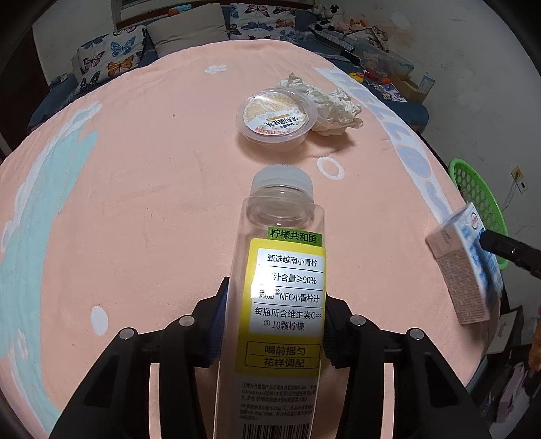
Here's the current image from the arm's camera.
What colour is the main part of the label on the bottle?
The main part of the label is yellow.
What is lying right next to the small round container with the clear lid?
A crumpled piece of whitish paper or plastic is next to it.
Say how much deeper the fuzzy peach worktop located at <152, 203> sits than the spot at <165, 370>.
About 9.8 centimeters.
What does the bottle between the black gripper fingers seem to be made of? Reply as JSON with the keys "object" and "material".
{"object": "bottle", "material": "plastic"}
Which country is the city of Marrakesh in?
Morocco
